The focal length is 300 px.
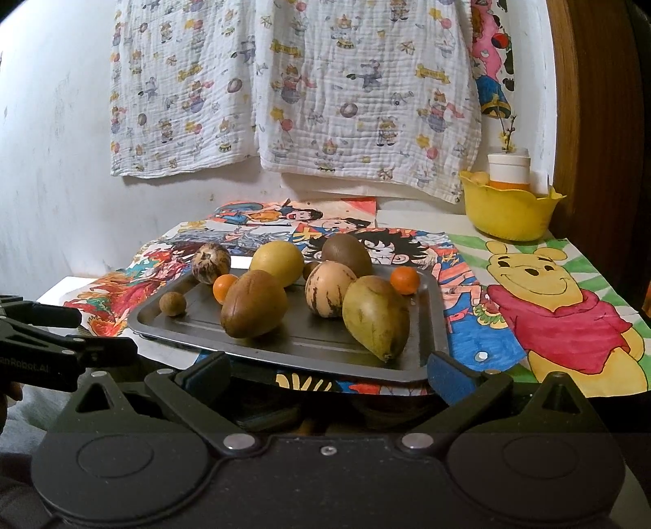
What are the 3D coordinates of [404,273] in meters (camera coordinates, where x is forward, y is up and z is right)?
(0.325, 0.008, 0.081)

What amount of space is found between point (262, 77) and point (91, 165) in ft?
2.29

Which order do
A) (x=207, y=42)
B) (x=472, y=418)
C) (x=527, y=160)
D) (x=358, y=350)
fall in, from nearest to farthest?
(x=472, y=418) < (x=358, y=350) < (x=527, y=160) < (x=207, y=42)

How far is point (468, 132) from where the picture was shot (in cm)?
51.5

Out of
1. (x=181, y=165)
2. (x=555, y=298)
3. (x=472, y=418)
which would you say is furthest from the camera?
(x=181, y=165)

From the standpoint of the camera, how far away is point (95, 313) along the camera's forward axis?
28.2 cm

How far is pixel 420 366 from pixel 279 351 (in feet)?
0.38

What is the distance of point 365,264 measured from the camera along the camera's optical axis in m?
0.33

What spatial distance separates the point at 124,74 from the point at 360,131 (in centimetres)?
70.3

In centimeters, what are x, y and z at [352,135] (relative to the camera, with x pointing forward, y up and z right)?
(57.9, 30.0, 4.7)

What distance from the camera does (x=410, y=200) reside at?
63.7 cm

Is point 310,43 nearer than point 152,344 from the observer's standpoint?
No

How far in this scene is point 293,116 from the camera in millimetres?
557

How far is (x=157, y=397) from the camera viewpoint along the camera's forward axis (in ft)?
0.23

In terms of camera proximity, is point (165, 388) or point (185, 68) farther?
point (185, 68)

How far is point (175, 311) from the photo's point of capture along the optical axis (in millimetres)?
286

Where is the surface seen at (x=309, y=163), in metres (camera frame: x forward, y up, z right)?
(0.603, 0.244, -0.041)

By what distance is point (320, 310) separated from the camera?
277 mm

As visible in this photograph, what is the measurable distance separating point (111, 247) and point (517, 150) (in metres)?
1.19

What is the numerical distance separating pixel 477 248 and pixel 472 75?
360mm

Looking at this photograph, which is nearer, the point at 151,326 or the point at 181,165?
the point at 151,326

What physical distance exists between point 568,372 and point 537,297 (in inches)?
5.38

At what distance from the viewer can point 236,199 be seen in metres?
0.72
